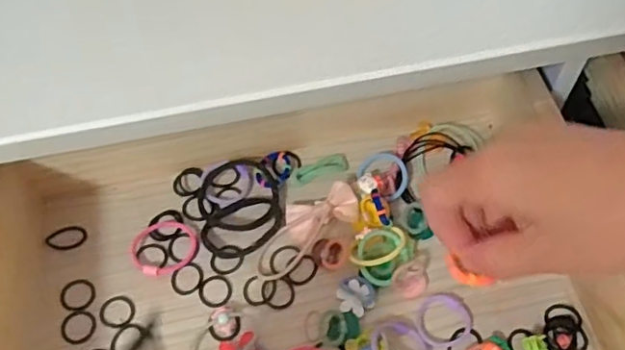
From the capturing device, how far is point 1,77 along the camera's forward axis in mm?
388

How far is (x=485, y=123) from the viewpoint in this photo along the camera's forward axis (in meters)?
0.421

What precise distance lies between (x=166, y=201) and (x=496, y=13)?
0.443 metres

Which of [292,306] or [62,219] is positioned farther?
[62,219]

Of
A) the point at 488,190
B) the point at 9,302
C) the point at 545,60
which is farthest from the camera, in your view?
the point at 545,60

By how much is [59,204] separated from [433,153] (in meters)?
0.263

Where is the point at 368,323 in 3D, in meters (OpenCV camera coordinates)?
(0.033, 0.089, 0.348)

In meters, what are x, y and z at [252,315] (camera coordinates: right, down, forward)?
(-0.036, 0.085, 0.351)

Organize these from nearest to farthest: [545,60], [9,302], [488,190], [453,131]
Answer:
[488,190], [9,302], [545,60], [453,131]

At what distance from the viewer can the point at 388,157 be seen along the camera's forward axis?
403 mm

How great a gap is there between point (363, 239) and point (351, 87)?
131 millimetres

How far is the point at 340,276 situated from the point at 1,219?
20.2cm

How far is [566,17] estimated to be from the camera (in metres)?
0.610

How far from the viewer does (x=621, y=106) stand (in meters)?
0.357

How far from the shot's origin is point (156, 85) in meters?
0.469

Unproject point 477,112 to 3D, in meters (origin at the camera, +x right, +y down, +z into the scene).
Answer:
(0.122, -0.046, 0.429)

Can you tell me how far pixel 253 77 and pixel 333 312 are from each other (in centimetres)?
27.0

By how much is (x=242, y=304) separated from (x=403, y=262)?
0.103m

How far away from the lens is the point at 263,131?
450 mm

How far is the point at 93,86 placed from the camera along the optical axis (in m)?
0.436

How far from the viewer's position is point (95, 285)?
0.371 meters

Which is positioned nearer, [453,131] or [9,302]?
[9,302]

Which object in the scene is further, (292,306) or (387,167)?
(387,167)
